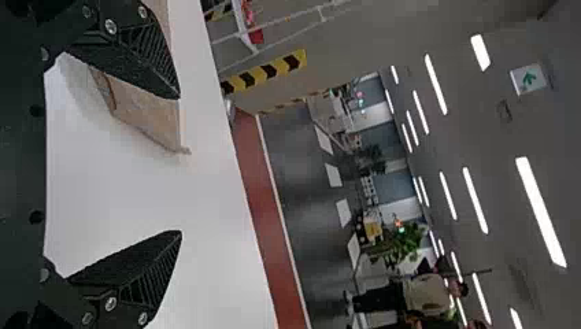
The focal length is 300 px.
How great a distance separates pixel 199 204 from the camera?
17.52 inches

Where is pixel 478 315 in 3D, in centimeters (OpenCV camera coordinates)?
(475.9, 395.4, 762.5)

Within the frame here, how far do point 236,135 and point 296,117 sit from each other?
282.1 cm

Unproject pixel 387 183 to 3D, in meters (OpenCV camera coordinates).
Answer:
(3.213, 0.689, 10.379)

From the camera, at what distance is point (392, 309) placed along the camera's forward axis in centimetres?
447.3

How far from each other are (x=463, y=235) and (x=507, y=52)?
5.525m

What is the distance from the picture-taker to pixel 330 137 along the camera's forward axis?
9127mm

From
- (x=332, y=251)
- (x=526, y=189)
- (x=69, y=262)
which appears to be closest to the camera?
(x=69, y=262)

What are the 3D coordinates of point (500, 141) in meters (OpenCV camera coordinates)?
(2.706, -0.281, 3.879)

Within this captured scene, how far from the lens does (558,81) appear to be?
2481 millimetres

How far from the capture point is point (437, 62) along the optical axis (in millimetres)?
5550

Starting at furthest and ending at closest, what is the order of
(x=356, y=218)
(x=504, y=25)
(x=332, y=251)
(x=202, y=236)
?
1. (x=356, y=218)
2. (x=332, y=251)
3. (x=504, y=25)
4. (x=202, y=236)

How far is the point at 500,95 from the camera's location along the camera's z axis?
3.520 m

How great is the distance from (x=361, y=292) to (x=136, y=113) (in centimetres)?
656.4

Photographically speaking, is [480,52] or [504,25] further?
[480,52]

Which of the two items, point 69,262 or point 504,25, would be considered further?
point 504,25

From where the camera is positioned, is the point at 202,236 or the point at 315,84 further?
the point at 315,84

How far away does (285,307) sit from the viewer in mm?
2571

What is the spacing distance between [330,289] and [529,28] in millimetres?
3740

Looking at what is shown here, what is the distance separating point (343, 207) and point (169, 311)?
24.335 feet

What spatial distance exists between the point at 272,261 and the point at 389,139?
27.973 ft

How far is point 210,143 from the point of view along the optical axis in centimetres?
52.4

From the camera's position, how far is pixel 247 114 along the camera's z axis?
3.018 m
